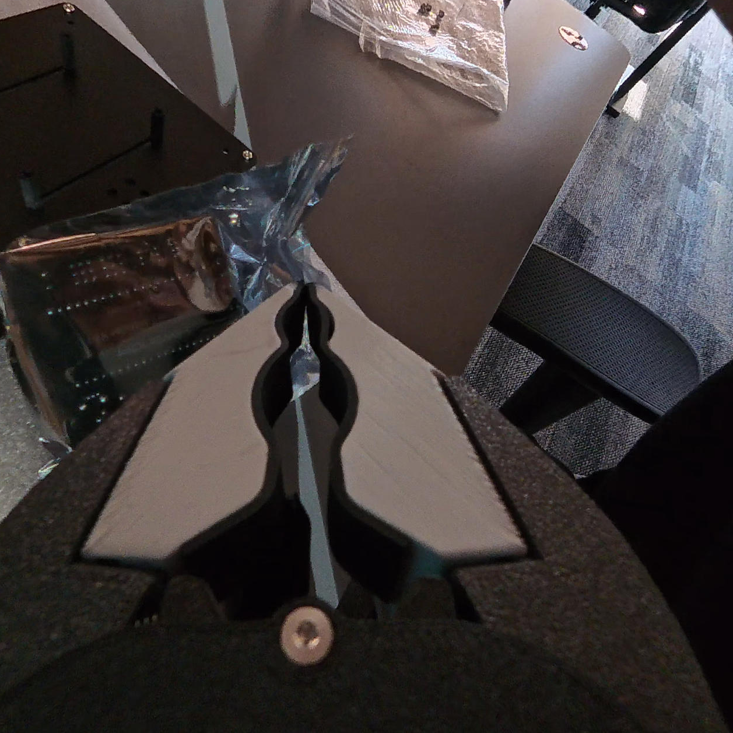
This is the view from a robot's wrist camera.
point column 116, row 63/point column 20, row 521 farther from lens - point column 116, row 63
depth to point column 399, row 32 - 35.0 centimeters
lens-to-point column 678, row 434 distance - 28.3 centimeters
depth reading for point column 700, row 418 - 27.7 centimeters
